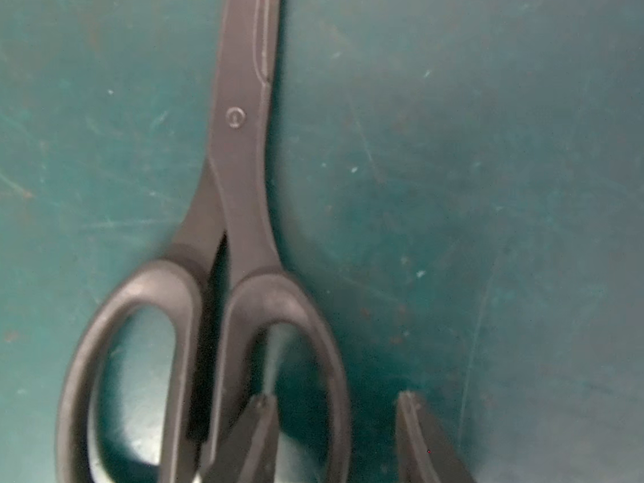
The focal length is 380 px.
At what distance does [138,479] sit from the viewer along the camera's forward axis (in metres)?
0.107

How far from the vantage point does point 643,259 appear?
0.096 meters

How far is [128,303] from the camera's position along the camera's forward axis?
9.4 cm

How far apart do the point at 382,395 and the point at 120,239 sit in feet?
0.262

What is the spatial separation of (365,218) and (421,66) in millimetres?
40

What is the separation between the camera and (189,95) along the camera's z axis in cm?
10.3

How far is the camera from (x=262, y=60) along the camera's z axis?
9.6cm

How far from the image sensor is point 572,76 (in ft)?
0.316

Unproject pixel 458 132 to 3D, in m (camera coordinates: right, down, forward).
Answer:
(0.035, -0.026, 0.098)

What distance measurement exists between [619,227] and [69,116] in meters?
0.149

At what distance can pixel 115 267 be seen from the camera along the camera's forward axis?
10.6 cm

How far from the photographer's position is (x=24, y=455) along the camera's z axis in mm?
110

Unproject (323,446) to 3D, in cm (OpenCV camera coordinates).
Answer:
(0.0, 4.8, 10.2)

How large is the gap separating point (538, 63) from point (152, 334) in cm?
12.1

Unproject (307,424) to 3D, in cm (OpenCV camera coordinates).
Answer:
(-0.4, 4.3, 10.2)

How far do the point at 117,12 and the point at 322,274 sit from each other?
9.0cm

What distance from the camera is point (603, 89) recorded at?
9.6cm

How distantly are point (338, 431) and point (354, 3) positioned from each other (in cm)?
10.1
